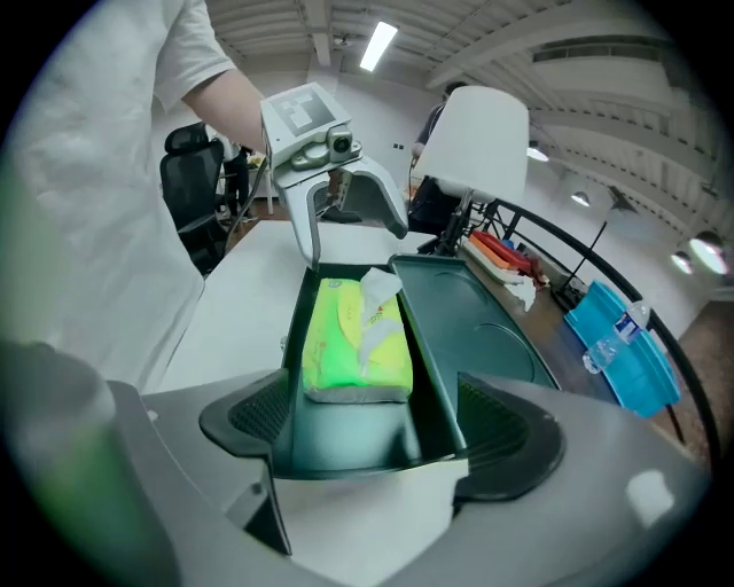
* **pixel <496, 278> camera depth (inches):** 16.1
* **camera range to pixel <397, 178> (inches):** 130.8
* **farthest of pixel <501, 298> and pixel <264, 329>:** pixel <501, 298>
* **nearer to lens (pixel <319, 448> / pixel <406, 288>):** pixel <319, 448>
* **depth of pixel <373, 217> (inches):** 8.8
